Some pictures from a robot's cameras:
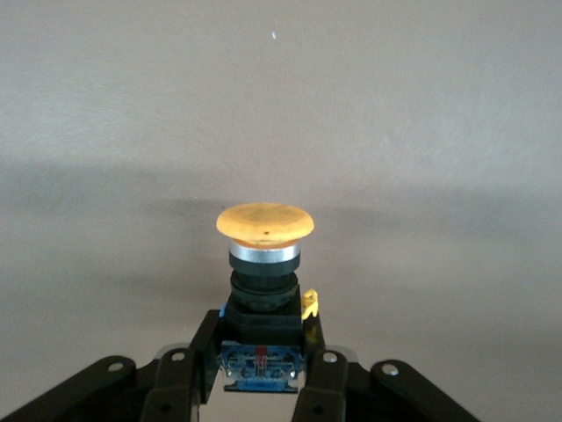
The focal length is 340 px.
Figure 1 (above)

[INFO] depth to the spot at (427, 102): 210 mm.
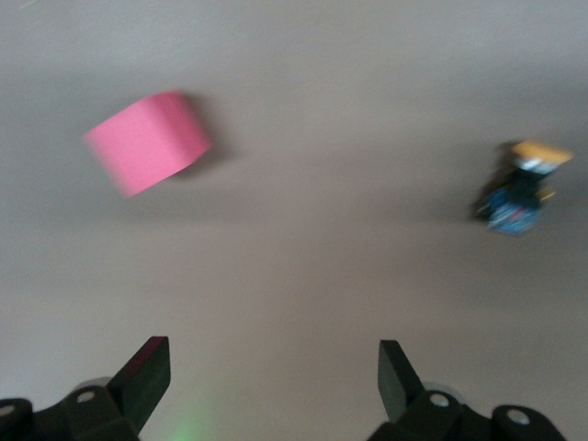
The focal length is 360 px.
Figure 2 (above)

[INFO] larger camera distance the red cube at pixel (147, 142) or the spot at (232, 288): The spot at (232, 288).
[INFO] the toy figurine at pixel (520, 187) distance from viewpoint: 310 mm.
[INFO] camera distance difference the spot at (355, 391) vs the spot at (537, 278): 89 mm.
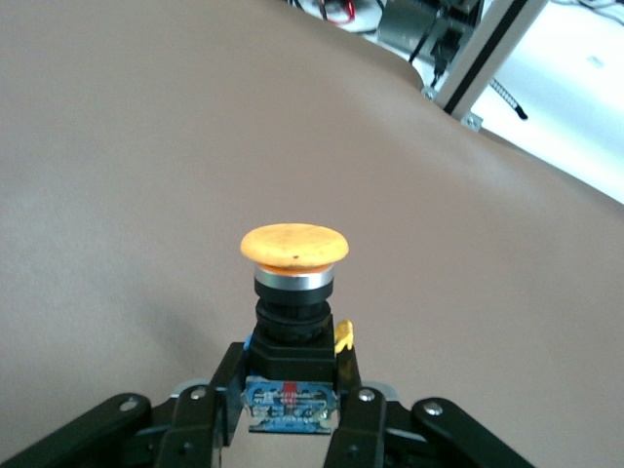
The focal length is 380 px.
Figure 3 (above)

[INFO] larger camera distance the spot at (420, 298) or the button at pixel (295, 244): The spot at (420, 298).
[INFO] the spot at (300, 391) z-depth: 139 mm.
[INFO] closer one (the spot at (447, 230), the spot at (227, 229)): The spot at (227, 229).
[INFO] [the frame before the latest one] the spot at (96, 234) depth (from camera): 382 mm.
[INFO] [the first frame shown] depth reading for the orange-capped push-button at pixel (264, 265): 134 mm.
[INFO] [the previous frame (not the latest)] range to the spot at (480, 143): 316 mm.
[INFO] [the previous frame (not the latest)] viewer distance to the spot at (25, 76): 315 mm.
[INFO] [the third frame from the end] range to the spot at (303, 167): 213 mm.
